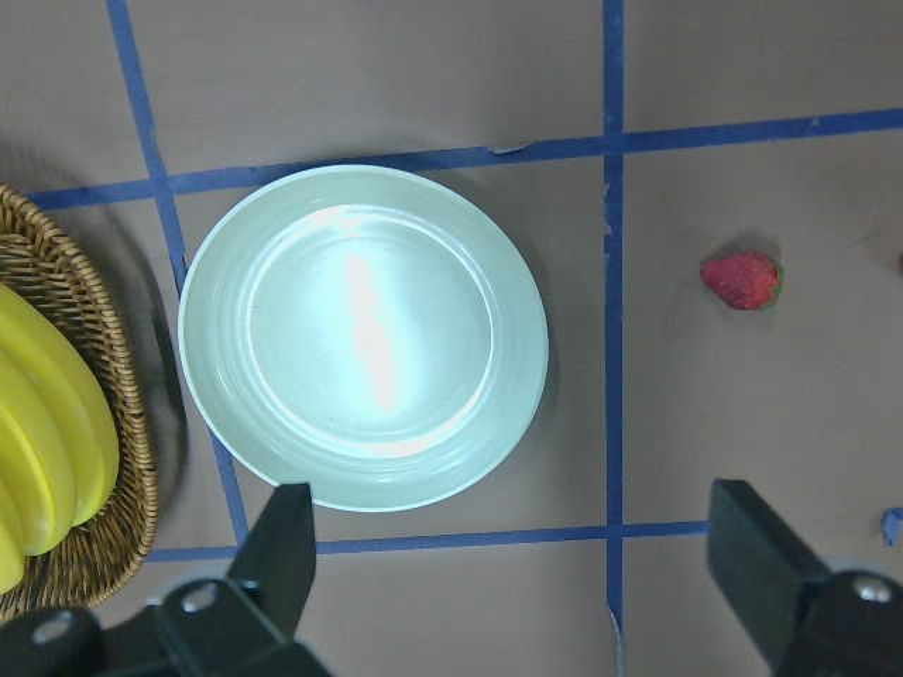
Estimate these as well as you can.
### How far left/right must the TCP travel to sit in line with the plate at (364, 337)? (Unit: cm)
Relative to the jaws, the side-to-side position of the plate at (364, 337) is 7.0 centimeters left.

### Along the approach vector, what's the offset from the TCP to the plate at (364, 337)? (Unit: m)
Measured along the approach axis, the fingertips are short of the plate at (364, 337) by 0.210 meters.

